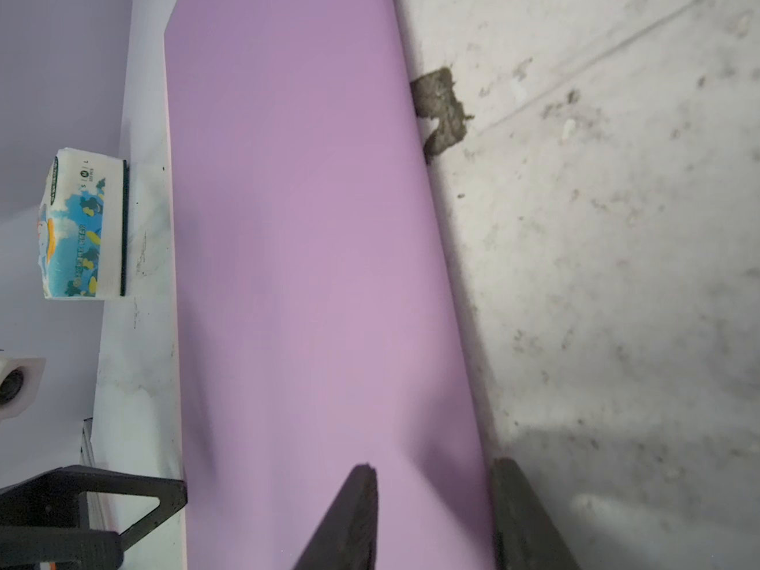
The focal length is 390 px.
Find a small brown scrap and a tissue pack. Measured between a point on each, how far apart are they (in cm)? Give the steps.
Small brown scrap: at (438, 104), depth ≈ 11.4 cm
Tissue pack: at (78, 225), depth ≈ 38.2 cm
Difference across the image ≈ 34.9 cm
Depth difference = 38.2 - 11.4 = 26.8 cm
Distance = √(difference across the image² + depth difference²) = √(34.9² + 26.8²) = 44.0 cm
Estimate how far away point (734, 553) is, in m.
0.066
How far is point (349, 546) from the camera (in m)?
0.069
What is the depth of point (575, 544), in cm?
8.5
